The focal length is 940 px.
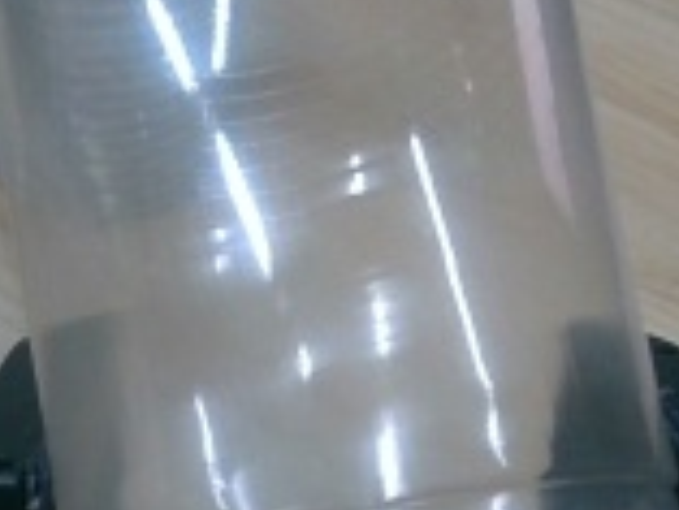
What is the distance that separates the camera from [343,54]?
7.1 cm

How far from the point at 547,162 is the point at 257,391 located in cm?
2.9

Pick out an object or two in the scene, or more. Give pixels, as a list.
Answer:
- clear plastic cup (304,265)

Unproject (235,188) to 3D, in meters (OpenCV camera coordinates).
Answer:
(-0.008, -0.005, 0.070)

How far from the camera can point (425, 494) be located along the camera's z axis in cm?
6.7

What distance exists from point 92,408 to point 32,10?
32 mm

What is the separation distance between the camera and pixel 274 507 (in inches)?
2.60

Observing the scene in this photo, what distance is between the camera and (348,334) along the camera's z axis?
7.0cm

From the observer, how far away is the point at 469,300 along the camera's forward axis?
7.2 centimetres

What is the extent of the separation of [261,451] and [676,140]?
0.852 feet

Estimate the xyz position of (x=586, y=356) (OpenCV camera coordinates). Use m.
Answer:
(0.019, 0.008, 0.075)

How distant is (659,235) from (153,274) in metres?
0.224

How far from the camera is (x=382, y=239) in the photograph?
71 millimetres

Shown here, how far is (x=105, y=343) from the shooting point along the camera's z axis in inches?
2.79

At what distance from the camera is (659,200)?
280 millimetres
